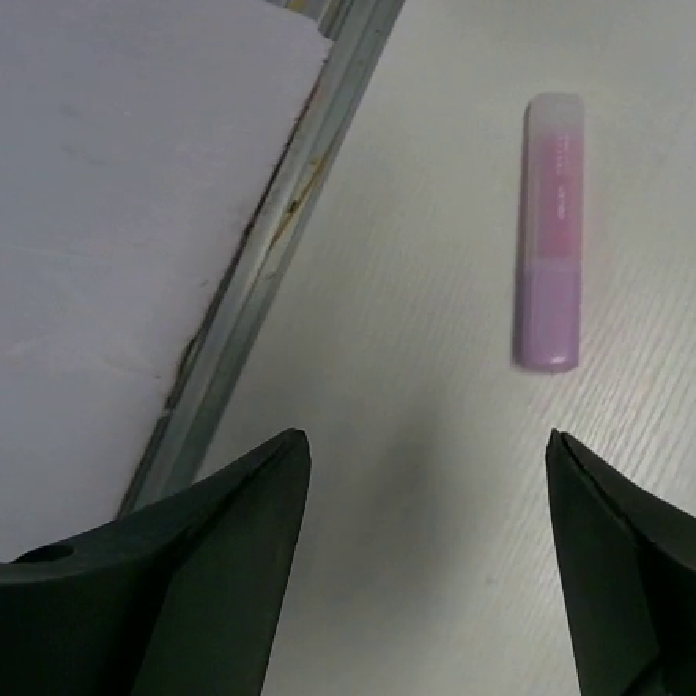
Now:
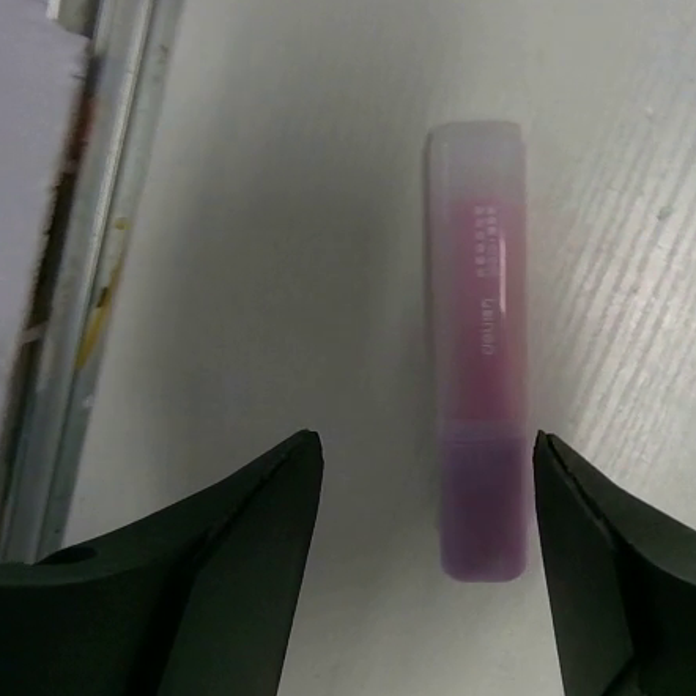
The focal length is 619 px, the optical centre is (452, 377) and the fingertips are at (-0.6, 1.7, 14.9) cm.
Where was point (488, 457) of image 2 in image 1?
[558, 281]
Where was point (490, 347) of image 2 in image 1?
[562, 214]
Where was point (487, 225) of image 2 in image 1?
[564, 146]
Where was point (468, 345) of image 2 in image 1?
[549, 212]
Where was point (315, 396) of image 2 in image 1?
[446, 254]
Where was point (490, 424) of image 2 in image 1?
[560, 260]
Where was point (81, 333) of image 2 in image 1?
[278, 223]
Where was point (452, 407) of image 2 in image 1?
[536, 251]
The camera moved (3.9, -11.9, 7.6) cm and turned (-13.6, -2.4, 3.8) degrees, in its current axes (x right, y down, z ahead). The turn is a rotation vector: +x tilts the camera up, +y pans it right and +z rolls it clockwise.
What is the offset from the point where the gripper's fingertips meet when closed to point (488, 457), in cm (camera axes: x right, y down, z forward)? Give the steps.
In image 1: (558, 281)
Lens distortion: small
With the camera's turn undone = (558, 281) rotated by (13.6, 2.4, -3.8) degrees = (581, 112)
Disparity in y = 112 - 457 = -345 px
Pixels from centre = 112 - 377 = -265 px
Depth = (focal length * move down - pixels from centre * move ahead) / disparity = (619 * (-11.9) - (-265) * 7.6) / (-345) = (-7366.1 - (-2014)) / (-345) = -5352.1 / (-345) = 15.5 cm
Right of the camera = (x - centre x) * depth / focal length = (488 - 452) * 15.5 / 619 = 0.9 cm
Down from the camera = (y - centre y) * depth / focal length = (457 - 377) * 15.5 / 619 = 2.0 cm
From the fingertips = (right, down, depth) - fingertips = (0.9, 2.0, 15.5) - (-0.6, 1.7, 14.9) = (1.5, 0.3, 0.6) cm
If I closed now, would that point be between the fingertips? yes
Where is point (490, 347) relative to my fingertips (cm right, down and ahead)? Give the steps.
In image 1: (562, 214)
Lens distortion: small
With the camera's turn undone = (562, 214) rotated by (13.6, 2.4, -3.8) degrees = (584, 32)
Disparity in y = 32 - 347 = -315 px
Pixels from centre = 32 - 377 = -345 px
Depth = (focal length * move down - pixels from centre * move ahead) / disparity = (619 * (-11.9) - (-345) * 7.6) / (-315) = (-7366.1 - (-2622)) / (-315) = -4744.1 / (-315) = 15.1 cm
Right of the camera = (x - centre x) * depth / focal length = (490 - 452) * 15.1 / 619 = 0.9 cm
Down from the camera = (y - centre y) * depth / focal length = (347 - 377) * 15.1 / 619 = -0.7 cm
From the fingertips = (right, down, depth) - fingertips = (0.9, -0.7, 15.1) - (-0.6, 1.7, 14.9) = (1.5, -2.4, 0.2) cm
If I closed now, would that point be between the fingertips? no
